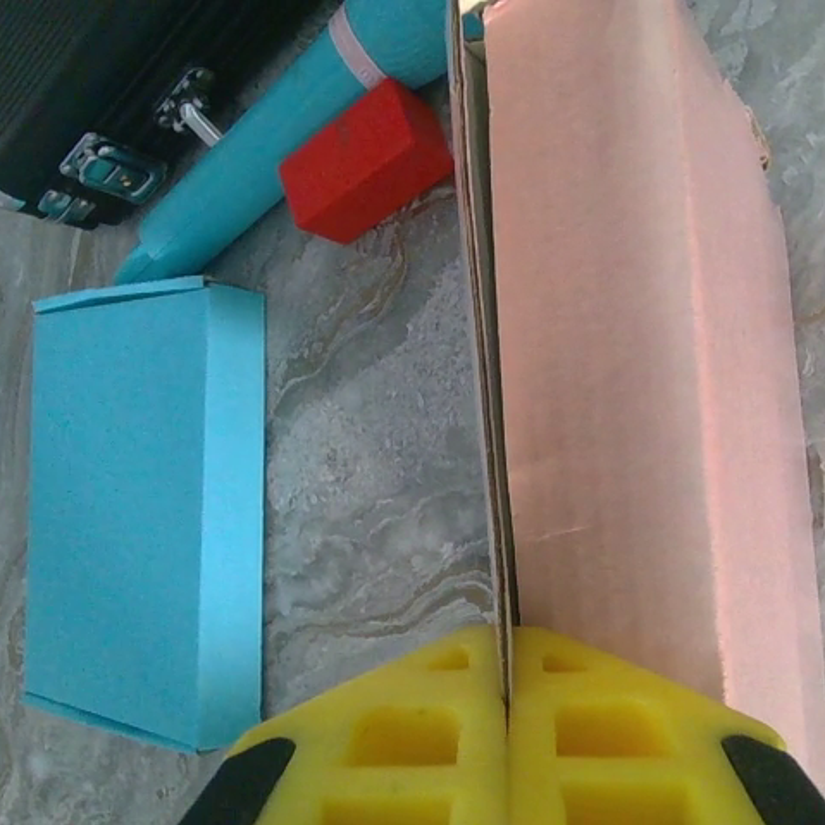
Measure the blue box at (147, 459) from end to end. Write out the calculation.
Real size: about 20.0 cm
Edge pixels: (141, 738), (151, 282)
Apparent size = sqrt((151 - 141)^2 + (738 - 282)^2) = 456 px
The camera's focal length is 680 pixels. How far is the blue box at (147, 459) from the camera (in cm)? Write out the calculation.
Depth = focal length * real size / apparent size = 680 * 20.0 / 456 = 29.8 cm
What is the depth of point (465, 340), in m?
0.257
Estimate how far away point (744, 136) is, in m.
0.140
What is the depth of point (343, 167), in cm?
24.9
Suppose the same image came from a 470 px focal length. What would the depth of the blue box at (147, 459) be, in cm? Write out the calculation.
Depth = focal length * real size / apparent size = 470 * 20.0 / 456 = 20.6 cm
